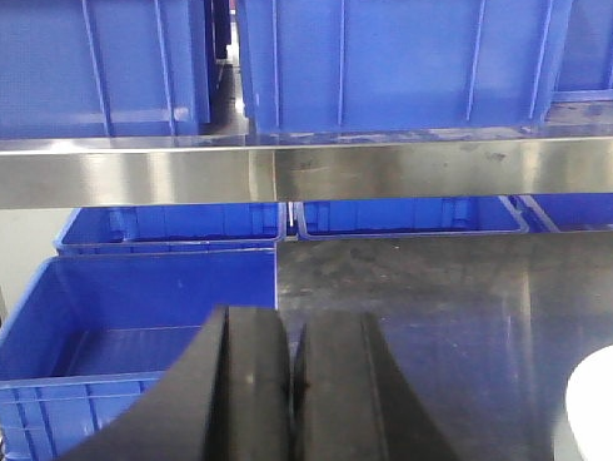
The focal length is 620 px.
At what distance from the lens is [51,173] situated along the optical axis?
0.587 meters

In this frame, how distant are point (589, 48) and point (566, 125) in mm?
151

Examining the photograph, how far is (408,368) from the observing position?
46.8 centimetres

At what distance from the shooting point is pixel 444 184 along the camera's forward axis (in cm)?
61.8

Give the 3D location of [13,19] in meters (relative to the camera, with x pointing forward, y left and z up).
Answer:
(0.563, 0.272, 0.196)

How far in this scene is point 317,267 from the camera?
0.598m

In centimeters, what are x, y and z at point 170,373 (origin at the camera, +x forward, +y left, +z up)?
(9.3, 2.0, -2.2)

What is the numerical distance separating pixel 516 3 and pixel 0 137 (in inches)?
20.69

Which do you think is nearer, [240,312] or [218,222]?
[240,312]

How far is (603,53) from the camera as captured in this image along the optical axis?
741mm

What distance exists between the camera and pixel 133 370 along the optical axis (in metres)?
1.085

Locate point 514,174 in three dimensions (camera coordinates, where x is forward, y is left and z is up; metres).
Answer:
(0.618, -0.203, 0.055)

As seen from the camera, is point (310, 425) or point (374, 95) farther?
point (374, 95)

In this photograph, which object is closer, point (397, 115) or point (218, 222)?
point (397, 115)

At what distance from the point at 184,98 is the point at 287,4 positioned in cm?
13.5

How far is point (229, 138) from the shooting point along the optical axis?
0.617 metres

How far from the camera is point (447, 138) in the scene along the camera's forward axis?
23.99 inches

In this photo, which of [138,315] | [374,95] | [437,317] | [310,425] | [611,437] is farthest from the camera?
[138,315]

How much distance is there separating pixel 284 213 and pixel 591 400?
34.29 inches

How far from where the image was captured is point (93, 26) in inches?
22.55

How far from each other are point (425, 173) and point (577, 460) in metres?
0.294

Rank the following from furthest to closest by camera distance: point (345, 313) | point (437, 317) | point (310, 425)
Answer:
point (437, 317), point (345, 313), point (310, 425)

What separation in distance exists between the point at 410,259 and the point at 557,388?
0.191 metres
